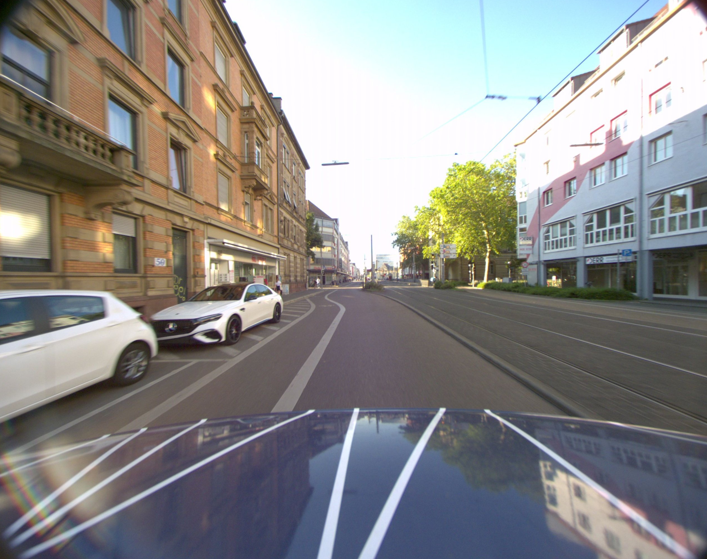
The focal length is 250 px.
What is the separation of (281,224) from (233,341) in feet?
64.7

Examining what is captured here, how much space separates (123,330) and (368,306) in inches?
453

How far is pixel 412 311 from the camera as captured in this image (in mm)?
11366

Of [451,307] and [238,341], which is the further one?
[451,307]

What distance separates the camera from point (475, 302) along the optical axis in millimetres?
14922

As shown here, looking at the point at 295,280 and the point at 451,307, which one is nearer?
the point at 451,307

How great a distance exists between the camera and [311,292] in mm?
28896

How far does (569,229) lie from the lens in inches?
818

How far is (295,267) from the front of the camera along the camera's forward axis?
2998 centimetres

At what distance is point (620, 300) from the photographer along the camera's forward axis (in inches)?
611

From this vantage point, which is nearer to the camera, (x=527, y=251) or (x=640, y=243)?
(x=640, y=243)

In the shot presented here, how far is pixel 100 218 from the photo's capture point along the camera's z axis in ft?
25.2

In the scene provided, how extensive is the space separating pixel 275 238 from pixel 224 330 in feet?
58.6

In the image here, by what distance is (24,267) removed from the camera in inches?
254

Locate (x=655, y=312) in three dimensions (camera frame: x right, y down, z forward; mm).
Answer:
(14856, 1616, 12283)

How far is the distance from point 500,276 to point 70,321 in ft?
194

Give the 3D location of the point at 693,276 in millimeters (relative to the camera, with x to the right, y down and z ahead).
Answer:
(20582, -149, 15094)

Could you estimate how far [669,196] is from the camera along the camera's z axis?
13.9m

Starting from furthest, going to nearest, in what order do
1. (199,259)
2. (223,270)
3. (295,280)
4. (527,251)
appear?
(295,280) → (527,251) → (223,270) → (199,259)

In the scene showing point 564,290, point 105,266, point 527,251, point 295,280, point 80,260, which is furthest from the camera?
point 295,280

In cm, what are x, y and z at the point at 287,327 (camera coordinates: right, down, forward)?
(-227, 168, 883)

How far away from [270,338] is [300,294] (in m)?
17.9

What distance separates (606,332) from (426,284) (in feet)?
98.7
